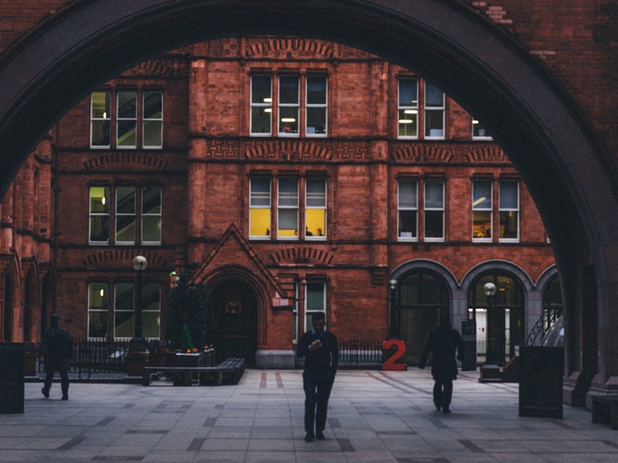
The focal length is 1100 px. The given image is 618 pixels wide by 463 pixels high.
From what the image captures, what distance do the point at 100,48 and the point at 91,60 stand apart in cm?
83

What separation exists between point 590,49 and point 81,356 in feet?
94.0

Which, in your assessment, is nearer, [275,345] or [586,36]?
[586,36]

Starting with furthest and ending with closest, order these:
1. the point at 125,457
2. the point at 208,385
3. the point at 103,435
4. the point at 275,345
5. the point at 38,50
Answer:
the point at 275,345, the point at 208,385, the point at 38,50, the point at 103,435, the point at 125,457

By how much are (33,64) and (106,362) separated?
23624mm

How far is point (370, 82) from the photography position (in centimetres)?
4552

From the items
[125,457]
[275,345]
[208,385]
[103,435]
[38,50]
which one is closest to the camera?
[125,457]

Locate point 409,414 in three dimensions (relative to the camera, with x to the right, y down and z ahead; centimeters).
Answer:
(188, 341, 2050)

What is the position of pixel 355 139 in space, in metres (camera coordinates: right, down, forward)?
(1.92, -3.80, 45.37)

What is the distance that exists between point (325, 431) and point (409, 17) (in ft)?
25.0

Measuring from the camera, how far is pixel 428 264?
45702mm

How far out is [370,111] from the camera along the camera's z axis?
149ft

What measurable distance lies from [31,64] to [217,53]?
2603 centimetres

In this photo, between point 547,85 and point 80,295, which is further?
point 80,295

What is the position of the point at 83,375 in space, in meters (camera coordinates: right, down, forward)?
(-7.32, 4.68, 35.69)

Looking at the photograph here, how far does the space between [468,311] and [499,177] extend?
584cm

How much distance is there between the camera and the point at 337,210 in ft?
149

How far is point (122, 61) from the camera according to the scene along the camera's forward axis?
2233cm

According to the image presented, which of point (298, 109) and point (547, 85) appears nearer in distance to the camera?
point (547, 85)

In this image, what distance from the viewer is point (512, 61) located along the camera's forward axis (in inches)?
782

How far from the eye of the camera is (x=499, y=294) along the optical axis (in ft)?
152

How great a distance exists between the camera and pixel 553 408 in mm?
19392

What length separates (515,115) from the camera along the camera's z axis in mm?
21225
